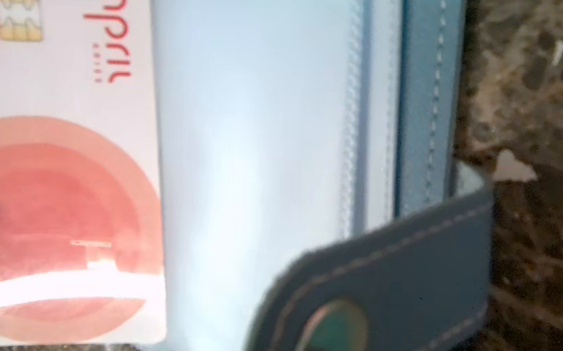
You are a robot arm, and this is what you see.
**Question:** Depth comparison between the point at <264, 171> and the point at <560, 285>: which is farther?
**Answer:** The point at <264, 171>.

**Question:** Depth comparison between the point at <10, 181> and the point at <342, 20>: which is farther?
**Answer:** The point at <10, 181>.

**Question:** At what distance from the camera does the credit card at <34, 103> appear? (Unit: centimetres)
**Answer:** About 12 centimeters.

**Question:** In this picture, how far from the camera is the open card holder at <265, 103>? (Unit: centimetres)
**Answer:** About 10 centimeters.

